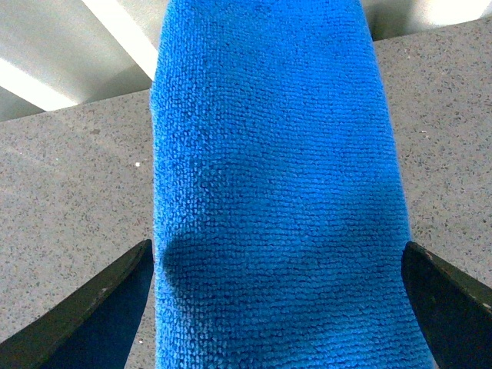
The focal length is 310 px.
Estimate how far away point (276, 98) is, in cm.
12.5
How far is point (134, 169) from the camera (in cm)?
31.4
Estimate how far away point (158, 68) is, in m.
0.125
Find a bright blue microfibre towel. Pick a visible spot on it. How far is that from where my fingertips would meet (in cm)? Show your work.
Where the fingertips would meet: at (272, 253), depth ≈ 10.2 cm
Bright blue microfibre towel: at (269, 170), depth ≈ 11.2 cm
Ahead = object depth - fingertip depth = 11.2 - 10.2 = 1.0 cm
Right of the fingertips ≈ 0.0 cm
Down from the fingertips ≈ -2.8 cm
Total distance = sqrt(ahead^2 + right^2 + down^2) = sqrt(1.0^2 + 0.0^2 + (-2.8)^2) = 3.0 cm
